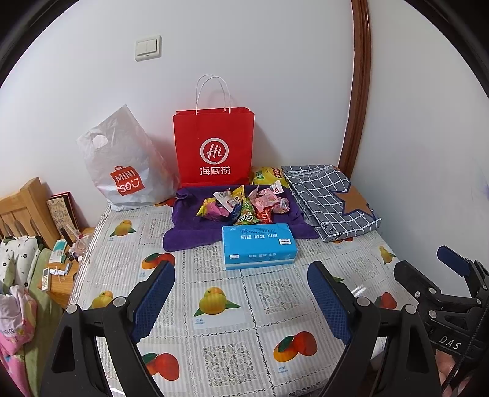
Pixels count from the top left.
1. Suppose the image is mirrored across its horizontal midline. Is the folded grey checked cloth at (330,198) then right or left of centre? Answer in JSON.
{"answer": "right"}
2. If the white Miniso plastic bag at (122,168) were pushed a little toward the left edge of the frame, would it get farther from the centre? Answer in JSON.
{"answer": "yes"}
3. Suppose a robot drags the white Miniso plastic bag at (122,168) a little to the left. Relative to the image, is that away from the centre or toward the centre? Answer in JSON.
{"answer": "away from the centre"}
